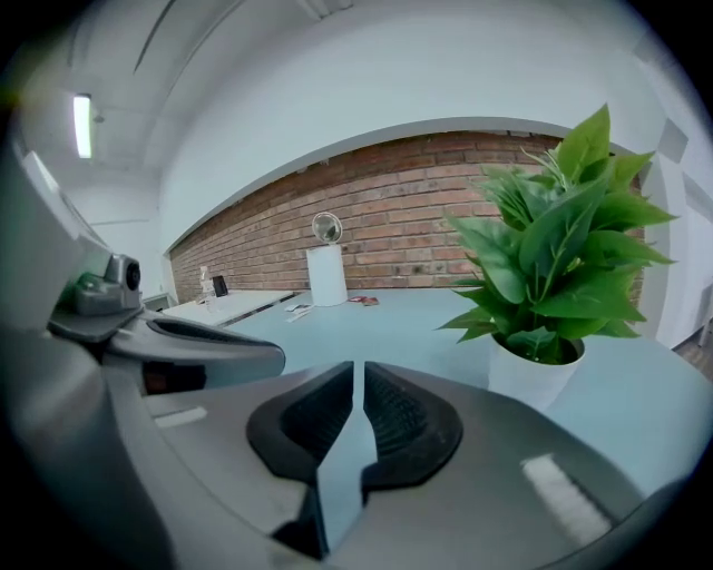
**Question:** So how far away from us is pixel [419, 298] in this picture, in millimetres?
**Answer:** About 564 mm from the camera.

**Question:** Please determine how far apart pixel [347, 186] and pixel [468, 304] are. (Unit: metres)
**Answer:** 0.704 m

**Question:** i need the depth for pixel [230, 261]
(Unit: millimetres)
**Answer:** Looks like 1177 mm.

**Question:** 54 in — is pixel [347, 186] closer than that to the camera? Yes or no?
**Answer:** yes

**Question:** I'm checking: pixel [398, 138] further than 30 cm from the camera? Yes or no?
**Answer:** yes

